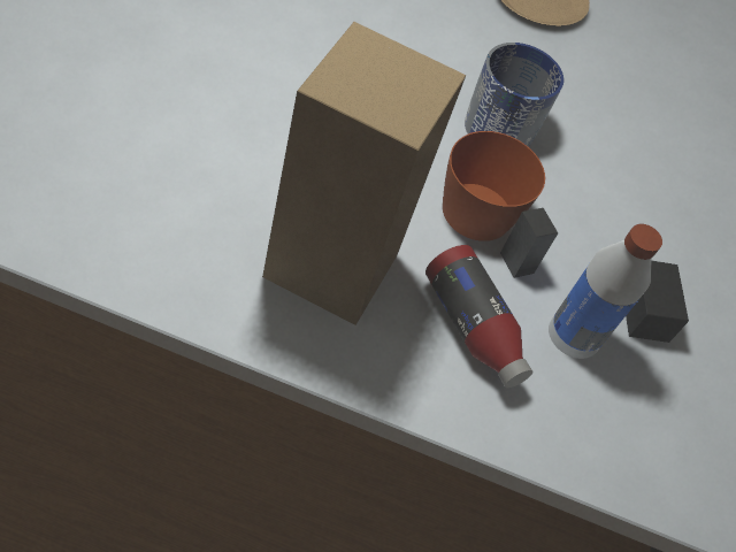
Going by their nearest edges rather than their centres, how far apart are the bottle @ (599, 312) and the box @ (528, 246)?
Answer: 52 mm
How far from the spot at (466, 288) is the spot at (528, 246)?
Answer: 91 mm
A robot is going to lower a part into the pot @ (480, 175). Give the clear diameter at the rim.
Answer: 100 mm
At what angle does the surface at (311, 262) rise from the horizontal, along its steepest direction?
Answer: 90°
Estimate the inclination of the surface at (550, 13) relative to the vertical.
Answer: 90°
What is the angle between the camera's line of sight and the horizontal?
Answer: 53°
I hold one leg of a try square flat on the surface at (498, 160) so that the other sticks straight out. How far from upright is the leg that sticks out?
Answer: 81°
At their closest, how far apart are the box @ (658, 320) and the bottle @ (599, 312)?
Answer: 32 mm
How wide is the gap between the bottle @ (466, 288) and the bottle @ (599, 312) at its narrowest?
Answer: 47 mm
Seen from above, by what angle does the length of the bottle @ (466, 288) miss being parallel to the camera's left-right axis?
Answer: 64°
